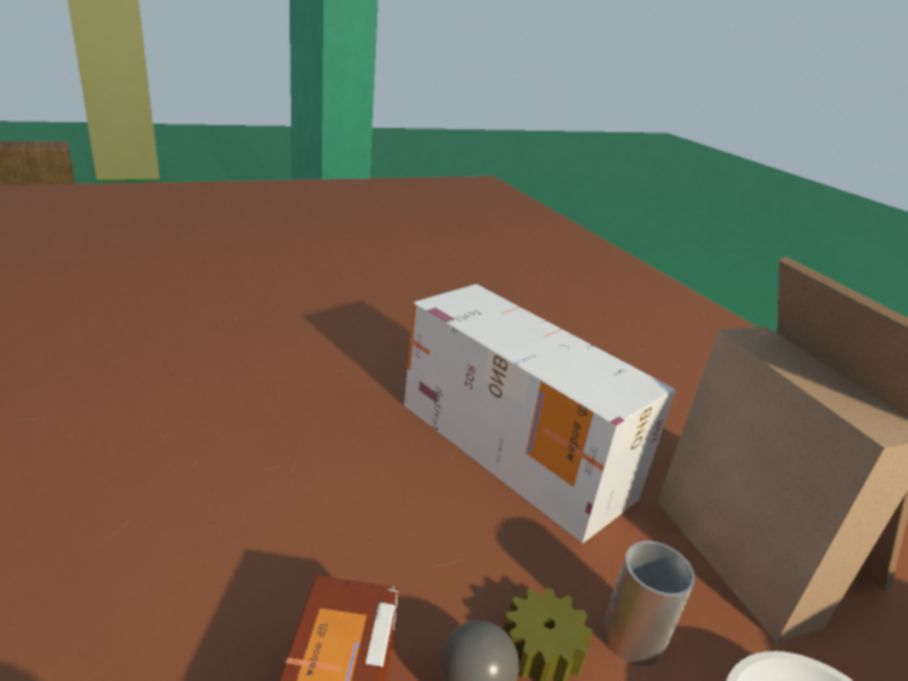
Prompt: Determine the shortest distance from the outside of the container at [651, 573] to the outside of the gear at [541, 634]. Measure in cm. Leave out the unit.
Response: 1.5

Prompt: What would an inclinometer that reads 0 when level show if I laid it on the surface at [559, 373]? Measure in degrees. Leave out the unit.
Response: 0

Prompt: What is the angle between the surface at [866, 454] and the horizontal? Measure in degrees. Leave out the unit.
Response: 90

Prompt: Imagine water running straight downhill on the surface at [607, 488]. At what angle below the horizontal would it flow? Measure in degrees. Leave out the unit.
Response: 90

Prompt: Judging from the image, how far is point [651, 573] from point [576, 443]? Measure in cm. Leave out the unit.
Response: 9.3

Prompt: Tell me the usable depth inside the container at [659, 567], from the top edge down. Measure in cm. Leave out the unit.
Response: 6.0

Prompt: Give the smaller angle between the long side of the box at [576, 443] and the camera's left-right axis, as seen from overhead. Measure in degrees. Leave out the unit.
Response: 47

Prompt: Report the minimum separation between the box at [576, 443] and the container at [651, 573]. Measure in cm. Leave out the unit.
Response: 5.6

